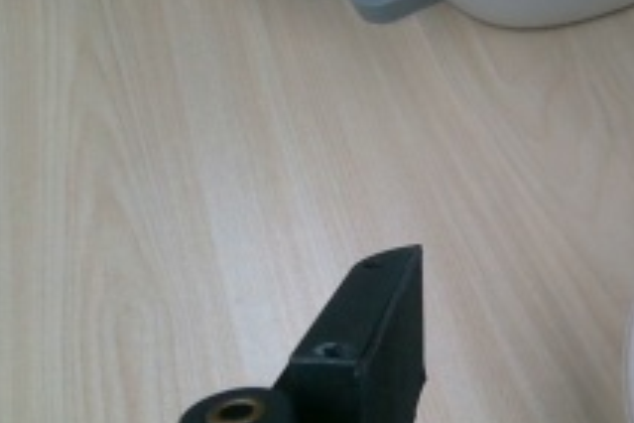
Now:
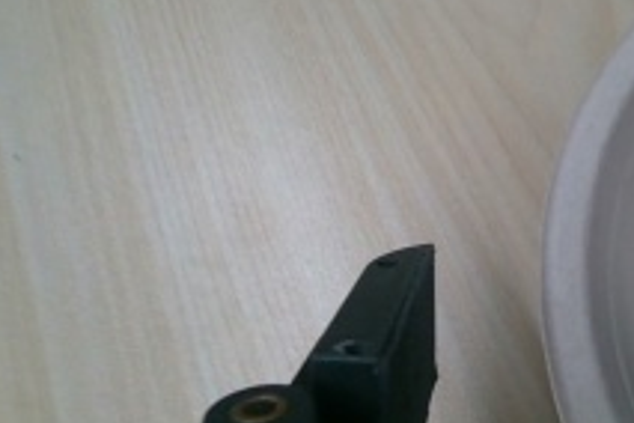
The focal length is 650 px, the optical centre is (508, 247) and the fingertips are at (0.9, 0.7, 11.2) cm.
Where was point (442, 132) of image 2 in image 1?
[535, 282]
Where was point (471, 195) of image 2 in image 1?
[559, 328]
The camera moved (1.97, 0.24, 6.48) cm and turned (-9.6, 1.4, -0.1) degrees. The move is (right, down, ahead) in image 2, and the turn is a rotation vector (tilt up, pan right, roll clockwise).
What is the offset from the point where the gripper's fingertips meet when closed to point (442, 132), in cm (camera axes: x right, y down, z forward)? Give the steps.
Match in image 1: (535, 282)
Lens distortion: small
With the camera's turn undone = (535, 282) rotated by (9.6, -1.4, 0.1) degrees = (519, 173)
Shift in x = 519 - 442 = 77 px
Pixels from centre = 519 - 508 = 11 px
Depth = (focal length * move right - pixels from centre * move ahead) / shift = (650 * 1.97 - 11 * 6.48) / 77 = (1280.5 - 71.28) / 77 = 1209.22 / 77 = 15.7 cm
Right of the camera = (x - centre x) * depth / focal length = (442 - 508) * 15.7 / 650 = -1.6 cm
Down from the camera = (y - centre y) * depth / focal length = (132 - 247) * 15.7 / 650 = -2.8 cm
From the fingertips = (right, down, depth) - fingertips = (-1.6, -2.8, 15.7) - (0.9, 0.7, 11.2) = (-2.5, -3.5, 4.5) cm
If I closed now, would that point be between the fingertips? no
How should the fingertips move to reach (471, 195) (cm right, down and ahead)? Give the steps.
Match in image 1: (559, 328)
Lens distortion: small
With the camera's turn undone = (559, 328) rotated by (9.6, -1.4, 0.1) degrees = (543, 219)
Shift in x = 543 - 471 = 72 px
Pixels from centre = 543 - 508 = 35 px
Depth = (focal length * move right - pixels from centre * move ahead) / shift = (650 * 1.97 - 35 * 6.48) / 72 = (1280.5 - 226.8) / 72 = 1053.7 / 72 = 14.6 cm
Right of the camera = (x - centre x) * depth / focal length = (471 - 508) * 14.6 / 650 = -0.8 cm
Down from the camera = (y - centre y) * depth / focal length = (195 - 247) * 14.6 / 650 = -1.2 cm
From the fingertips = (right, down, depth) - fingertips = (-0.8, -1.2, 14.6) - (0.9, 0.7, 11.2) = (-1.7, -1.9, 3.4) cm
If I closed now, would that point be between the fingertips? no
